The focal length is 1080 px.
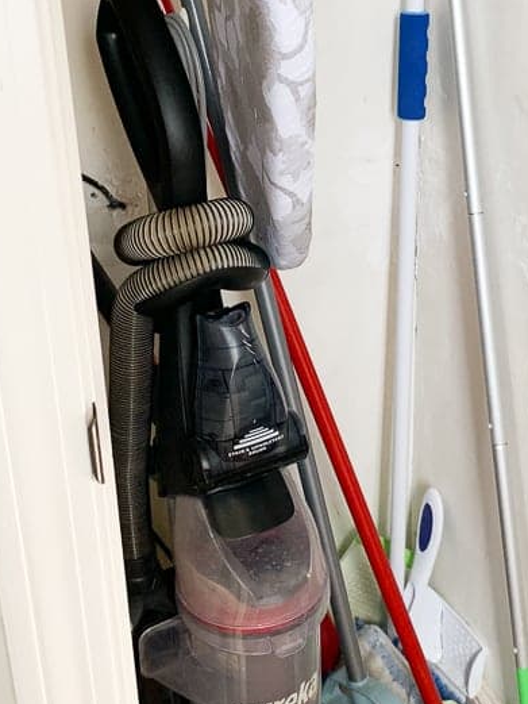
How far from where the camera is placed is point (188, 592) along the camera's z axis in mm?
1201

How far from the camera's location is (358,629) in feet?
5.42

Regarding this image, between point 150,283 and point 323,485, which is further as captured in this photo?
point 323,485

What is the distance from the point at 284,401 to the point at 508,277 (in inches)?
14.2

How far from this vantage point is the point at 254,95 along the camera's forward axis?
105 centimetres

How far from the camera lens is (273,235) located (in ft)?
3.75

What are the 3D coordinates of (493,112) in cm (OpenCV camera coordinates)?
(28, -29, 127)

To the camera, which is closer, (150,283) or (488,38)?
(150,283)

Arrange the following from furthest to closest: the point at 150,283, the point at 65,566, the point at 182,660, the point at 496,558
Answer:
the point at 496,558 → the point at 182,660 → the point at 150,283 → the point at 65,566

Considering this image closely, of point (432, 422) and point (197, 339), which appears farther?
point (432, 422)

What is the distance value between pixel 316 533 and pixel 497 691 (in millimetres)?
470

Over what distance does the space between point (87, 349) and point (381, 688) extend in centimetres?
92

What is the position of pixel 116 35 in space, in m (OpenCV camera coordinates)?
(-0.14, -0.31, 1.07)

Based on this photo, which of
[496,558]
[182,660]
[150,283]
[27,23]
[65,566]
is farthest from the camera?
[496,558]

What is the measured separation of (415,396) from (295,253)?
1.63 ft

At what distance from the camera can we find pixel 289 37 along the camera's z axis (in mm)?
970

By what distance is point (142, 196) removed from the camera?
4.38 feet

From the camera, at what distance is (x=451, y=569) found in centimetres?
160

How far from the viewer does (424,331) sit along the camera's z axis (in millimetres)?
1527

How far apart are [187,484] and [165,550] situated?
369mm

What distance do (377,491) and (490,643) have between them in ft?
0.96

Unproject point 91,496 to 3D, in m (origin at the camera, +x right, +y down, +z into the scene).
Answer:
(-0.12, 0.10, 0.75)

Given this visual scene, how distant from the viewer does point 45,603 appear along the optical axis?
0.75m
